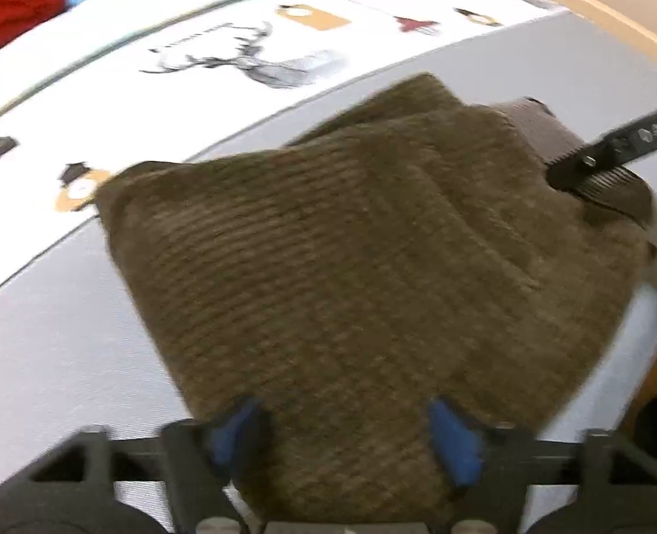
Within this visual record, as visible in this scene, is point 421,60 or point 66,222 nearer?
point 66,222

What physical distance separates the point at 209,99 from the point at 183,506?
39.4 cm

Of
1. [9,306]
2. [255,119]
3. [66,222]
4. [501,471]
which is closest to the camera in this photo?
[501,471]

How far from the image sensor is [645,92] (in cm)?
47.2

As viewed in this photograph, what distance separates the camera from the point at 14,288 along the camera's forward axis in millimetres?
255

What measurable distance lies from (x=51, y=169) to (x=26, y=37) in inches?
18.56

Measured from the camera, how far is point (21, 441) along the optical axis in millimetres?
190

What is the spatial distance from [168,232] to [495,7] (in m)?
0.702

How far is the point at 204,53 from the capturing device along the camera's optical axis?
1.501ft

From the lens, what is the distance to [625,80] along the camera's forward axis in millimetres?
489

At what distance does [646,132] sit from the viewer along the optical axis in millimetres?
178

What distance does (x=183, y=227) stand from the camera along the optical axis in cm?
18.4

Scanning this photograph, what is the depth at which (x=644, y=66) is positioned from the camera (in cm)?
54.1

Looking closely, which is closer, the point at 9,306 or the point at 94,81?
the point at 9,306

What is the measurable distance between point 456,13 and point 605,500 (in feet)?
2.256

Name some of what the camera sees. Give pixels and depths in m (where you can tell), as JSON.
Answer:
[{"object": "olive-brown corduroy pants", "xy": [361, 259]}, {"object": "bed sheet", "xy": [11, 364], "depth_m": 0.219}]

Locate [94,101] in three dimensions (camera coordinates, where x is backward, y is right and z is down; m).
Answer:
(-0.403, -0.257, -0.185)

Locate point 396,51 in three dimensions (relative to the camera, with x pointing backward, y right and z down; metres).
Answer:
(-0.461, 0.077, -0.254)
